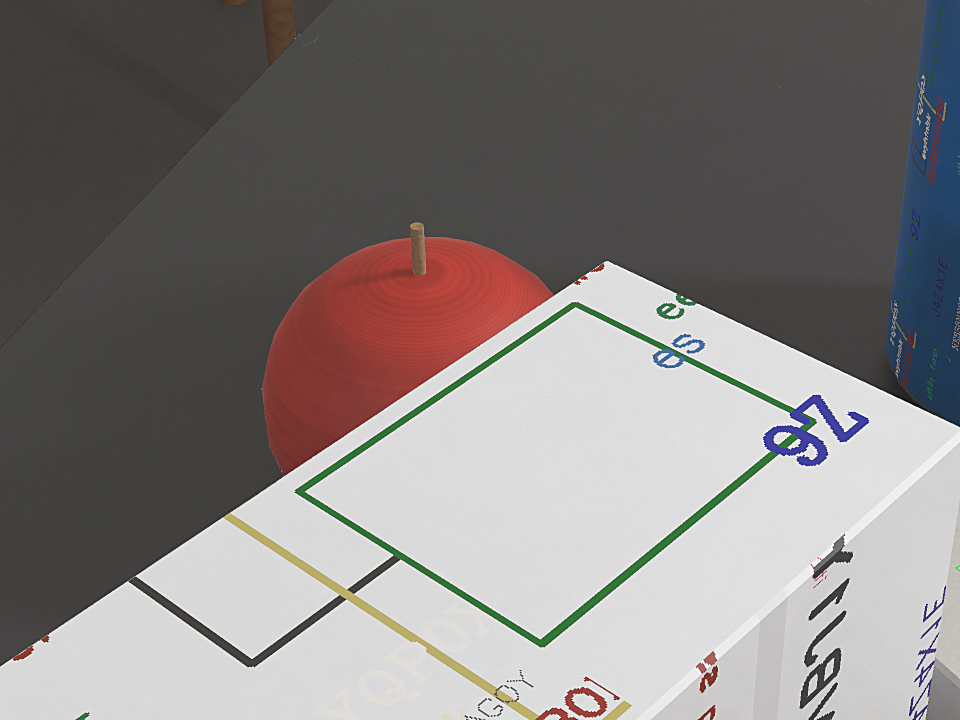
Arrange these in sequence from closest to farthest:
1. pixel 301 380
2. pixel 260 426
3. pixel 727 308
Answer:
pixel 301 380 → pixel 260 426 → pixel 727 308

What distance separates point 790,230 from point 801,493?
233mm

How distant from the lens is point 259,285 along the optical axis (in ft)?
1.513

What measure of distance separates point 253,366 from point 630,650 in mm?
222

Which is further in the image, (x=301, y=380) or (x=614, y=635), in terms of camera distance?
(x=301, y=380)

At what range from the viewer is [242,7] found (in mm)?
2119

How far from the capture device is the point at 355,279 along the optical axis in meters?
0.362

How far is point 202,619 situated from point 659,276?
0.243 metres

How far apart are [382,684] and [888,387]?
0.737 feet

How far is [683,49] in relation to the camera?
548 millimetres

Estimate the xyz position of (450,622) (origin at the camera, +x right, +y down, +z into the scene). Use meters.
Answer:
(-0.004, 0.031, 0.232)

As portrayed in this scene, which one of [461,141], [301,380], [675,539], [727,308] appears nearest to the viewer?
[675,539]

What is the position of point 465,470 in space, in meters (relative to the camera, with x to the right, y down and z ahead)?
(-0.002, 0.014, 0.254)

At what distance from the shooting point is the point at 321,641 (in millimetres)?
230

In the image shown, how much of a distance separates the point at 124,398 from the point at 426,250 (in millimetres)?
95

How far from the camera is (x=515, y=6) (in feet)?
1.876

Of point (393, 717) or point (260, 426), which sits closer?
point (393, 717)

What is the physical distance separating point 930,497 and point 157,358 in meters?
0.226

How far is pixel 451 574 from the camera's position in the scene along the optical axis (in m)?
0.238

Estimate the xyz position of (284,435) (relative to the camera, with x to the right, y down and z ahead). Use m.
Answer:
(-0.036, 0.014, 0.361)

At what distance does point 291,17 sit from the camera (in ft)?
5.689

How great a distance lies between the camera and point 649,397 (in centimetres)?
26.5
